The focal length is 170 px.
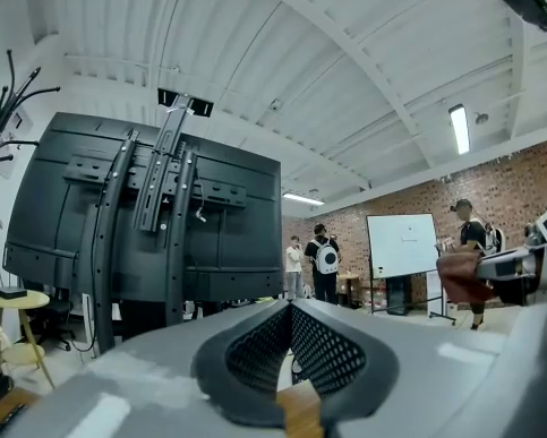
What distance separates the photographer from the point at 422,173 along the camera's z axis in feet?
8.22

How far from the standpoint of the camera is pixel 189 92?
1559 mm

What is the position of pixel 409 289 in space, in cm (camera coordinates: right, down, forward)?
(249.3, 132.6, 251.1)

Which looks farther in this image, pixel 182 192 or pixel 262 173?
pixel 262 173

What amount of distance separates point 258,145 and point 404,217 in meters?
2.44

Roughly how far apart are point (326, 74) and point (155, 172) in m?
1.80

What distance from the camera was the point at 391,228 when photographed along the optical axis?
81.24 inches

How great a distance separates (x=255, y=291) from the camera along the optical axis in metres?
0.63

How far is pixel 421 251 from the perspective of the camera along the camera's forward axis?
6.353 feet

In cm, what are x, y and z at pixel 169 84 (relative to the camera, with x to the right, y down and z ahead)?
(-116.5, -146.9, 141.4)

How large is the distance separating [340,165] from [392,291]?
8.380 feet

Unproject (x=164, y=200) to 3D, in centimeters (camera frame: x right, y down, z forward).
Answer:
(-35.4, -5.7, 50.3)

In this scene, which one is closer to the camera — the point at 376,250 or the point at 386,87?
the point at 386,87

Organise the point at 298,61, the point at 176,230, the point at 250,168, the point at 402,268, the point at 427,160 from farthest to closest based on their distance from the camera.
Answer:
1. the point at 427,160
2. the point at 402,268
3. the point at 298,61
4. the point at 250,168
5. the point at 176,230

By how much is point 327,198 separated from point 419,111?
10.003 ft

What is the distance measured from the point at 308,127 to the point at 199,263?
222.8 cm

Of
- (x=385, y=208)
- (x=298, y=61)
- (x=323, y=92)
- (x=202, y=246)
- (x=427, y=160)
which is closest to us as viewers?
(x=202, y=246)

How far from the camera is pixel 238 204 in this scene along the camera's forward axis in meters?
0.61

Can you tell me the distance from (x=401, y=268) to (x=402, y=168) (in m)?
2.14

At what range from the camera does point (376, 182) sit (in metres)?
3.41

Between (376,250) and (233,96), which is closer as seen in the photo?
(233,96)

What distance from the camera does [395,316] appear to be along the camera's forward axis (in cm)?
244.0

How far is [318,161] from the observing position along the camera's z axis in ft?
9.01
